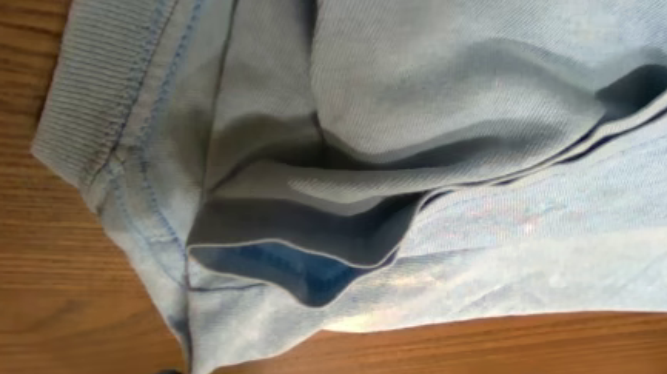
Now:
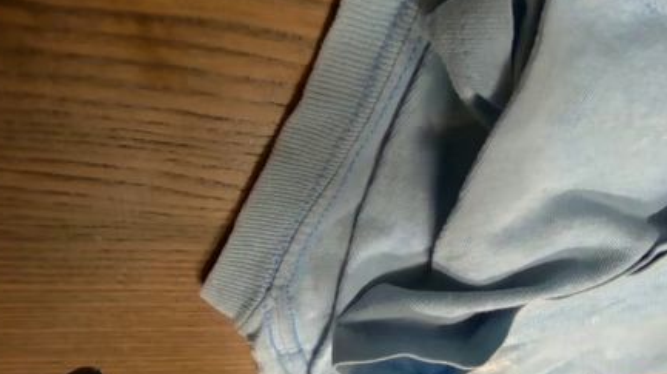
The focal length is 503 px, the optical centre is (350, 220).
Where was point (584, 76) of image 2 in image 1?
out of view
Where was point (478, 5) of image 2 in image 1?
out of view
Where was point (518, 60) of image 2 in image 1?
out of view
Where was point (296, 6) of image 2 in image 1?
out of view
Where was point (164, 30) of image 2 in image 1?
out of view
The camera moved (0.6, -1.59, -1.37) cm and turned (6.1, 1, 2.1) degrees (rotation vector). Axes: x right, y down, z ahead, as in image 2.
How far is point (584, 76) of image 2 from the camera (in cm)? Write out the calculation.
Same point in image 1: out of view, so can't triangulate
Estimated depth: about 10.7 cm
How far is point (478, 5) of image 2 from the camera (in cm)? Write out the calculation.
Same point in image 1: out of view, so can't triangulate
Estimated depth: about 9.8 cm
